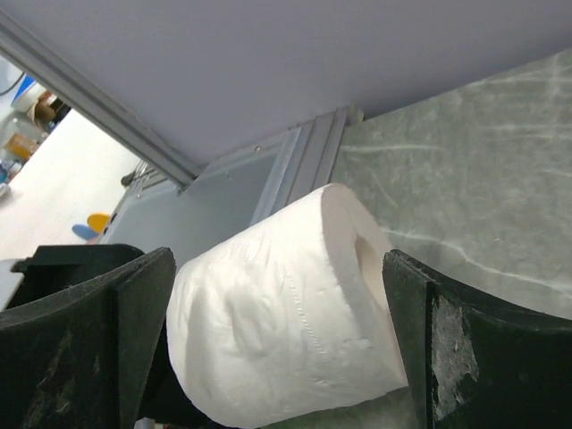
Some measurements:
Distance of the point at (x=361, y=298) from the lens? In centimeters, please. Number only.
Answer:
13.8
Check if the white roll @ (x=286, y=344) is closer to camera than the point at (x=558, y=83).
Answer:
Yes
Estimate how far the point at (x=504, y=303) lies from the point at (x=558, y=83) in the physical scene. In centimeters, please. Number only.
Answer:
22.5
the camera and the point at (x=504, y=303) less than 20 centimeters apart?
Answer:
Yes
